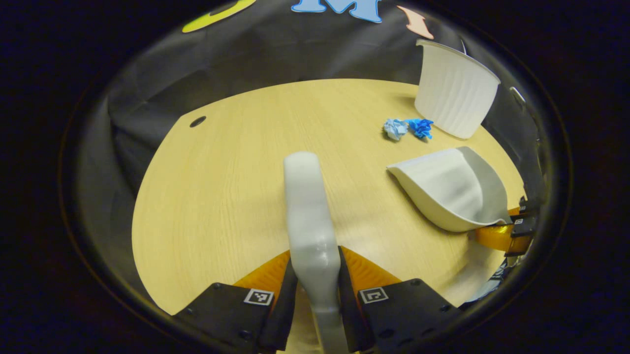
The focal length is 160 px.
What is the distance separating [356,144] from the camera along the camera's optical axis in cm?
24.9

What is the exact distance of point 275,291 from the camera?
2.75 inches

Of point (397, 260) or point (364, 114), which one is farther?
point (364, 114)

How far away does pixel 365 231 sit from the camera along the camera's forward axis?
0.165 m

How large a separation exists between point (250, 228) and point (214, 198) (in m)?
0.081

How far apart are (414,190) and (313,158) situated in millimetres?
132

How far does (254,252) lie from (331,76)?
2.061 feet

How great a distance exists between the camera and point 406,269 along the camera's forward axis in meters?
0.130

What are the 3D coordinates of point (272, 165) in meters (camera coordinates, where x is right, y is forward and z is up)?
(-0.061, 0.225, 0.023)

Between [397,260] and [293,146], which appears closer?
[397,260]

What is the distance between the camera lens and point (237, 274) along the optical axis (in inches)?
5.21

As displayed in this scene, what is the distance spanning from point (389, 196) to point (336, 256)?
12.5 centimetres

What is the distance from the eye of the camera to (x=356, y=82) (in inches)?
17.83

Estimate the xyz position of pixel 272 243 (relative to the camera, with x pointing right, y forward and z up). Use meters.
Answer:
(-0.046, 0.158, -0.080)

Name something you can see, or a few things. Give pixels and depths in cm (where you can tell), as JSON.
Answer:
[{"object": "bin", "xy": [454, 93]}, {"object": "small white broom", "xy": [308, 206], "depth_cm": 12.5}, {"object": "dustpan", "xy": [453, 189]}, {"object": "balls", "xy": [394, 129], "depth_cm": 23.4}]

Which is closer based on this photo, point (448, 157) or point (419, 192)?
point (419, 192)

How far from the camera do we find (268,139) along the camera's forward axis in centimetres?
26.1

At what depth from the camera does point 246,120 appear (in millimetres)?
307
